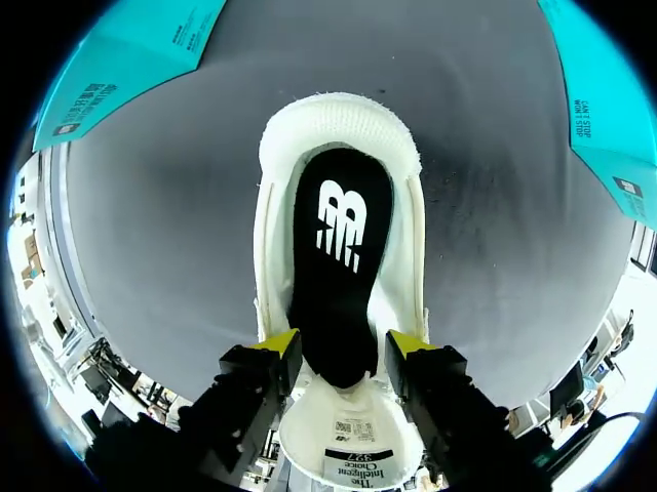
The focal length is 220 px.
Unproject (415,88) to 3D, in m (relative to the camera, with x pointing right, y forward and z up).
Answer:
(0.054, 0.125, 0.126)

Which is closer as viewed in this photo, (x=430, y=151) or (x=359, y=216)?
(x=359, y=216)

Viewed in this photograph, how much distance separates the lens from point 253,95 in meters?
0.128

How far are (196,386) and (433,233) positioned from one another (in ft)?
1.681

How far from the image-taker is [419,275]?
94 millimetres

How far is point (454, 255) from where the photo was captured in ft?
0.591

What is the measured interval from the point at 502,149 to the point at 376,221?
144mm

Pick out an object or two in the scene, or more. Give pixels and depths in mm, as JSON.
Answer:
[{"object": "insole", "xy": [334, 236], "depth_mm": 129}]

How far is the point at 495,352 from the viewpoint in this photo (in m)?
0.241

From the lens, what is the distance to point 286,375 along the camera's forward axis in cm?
8.0

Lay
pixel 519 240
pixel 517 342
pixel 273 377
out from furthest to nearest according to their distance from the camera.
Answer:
pixel 517 342 → pixel 519 240 → pixel 273 377

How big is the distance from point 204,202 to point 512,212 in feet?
0.953

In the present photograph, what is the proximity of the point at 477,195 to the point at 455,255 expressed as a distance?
0.059 m

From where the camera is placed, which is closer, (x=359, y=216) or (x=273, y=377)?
(x=273, y=377)

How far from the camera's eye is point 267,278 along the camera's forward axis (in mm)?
98

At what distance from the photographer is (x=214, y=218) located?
0.556 ft

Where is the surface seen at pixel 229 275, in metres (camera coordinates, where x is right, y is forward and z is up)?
(-0.115, 0.192, -0.023)

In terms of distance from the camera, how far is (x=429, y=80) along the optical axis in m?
0.120
